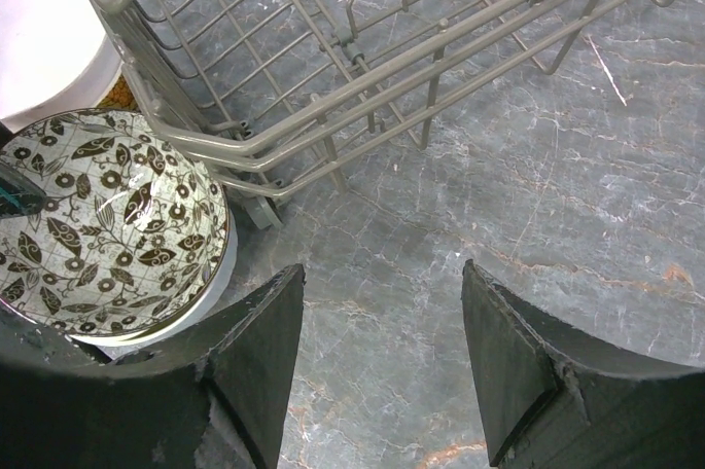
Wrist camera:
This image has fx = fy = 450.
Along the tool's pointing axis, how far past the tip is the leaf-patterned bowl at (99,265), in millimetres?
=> Approximately 63 millimetres.
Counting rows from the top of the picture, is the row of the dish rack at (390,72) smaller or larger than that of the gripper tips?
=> The row number is smaller for the dish rack at (390,72).
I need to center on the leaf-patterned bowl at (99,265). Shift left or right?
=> Looks like left.
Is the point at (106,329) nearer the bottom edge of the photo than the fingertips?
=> Yes.
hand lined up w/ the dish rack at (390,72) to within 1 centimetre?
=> no
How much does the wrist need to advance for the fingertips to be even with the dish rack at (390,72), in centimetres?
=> 7.8 centimetres along the approach axis.
